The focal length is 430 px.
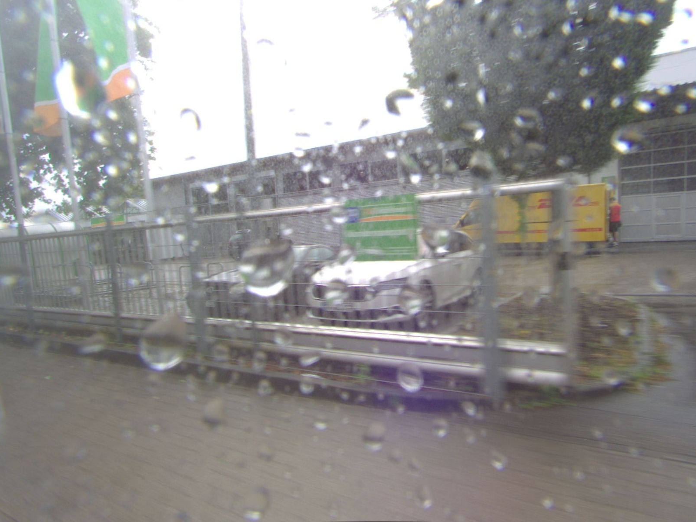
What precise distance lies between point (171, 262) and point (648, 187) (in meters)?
21.6

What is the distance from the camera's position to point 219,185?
34.8m

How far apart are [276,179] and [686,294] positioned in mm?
27211

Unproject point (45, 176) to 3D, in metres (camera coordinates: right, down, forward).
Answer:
(-8.27, -2.22, 12.33)

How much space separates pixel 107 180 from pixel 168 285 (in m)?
8.80

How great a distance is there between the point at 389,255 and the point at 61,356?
16.4 feet

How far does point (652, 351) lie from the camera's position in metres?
4.07

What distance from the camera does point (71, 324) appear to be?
22.1 ft

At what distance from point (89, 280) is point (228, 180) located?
29.4 m

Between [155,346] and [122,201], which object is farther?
[122,201]

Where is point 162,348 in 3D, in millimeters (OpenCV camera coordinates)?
(-2330, 1059, 5525)

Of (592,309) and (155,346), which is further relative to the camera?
(592,309)

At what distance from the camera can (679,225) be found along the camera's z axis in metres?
18.6

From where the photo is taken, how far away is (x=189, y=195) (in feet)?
122

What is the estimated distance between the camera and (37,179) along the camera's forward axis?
39.8 feet

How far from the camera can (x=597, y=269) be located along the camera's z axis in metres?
11.9

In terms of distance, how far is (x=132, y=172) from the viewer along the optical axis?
13558 millimetres

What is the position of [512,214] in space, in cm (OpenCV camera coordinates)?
(123, -33, 313)

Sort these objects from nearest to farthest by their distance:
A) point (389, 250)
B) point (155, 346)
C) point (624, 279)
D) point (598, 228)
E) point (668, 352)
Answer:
point (389, 250)
point (668, 352)
point (155, 346)
point (624, 279)
point (598, 228)

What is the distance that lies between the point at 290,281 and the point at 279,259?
25 cm

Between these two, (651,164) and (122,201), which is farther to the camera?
(651,164)

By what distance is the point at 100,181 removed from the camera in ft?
41.8

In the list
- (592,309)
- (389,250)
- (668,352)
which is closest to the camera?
(389,250)
